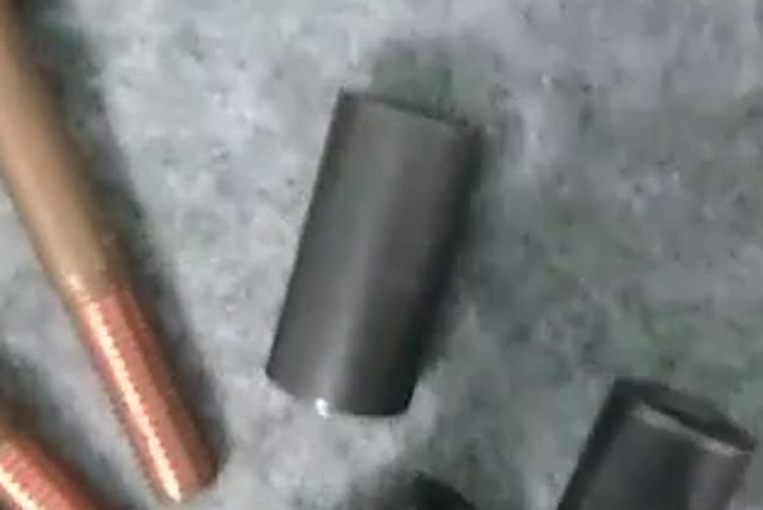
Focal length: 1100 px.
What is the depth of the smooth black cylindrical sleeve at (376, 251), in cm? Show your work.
Actual size ~ 3.4 cm
Endpoints: (334, 411), (413, 112)
Size in pixels = sqrt((413 - 334)**2 + (411 - 112)**2) = 309 px
Depth = focal length * actual size / size in pixels = 1100 * 3.4 / 309 = 12.1 cm
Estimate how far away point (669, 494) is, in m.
0.121
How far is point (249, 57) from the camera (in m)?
0.133
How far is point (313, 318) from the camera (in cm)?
12.2
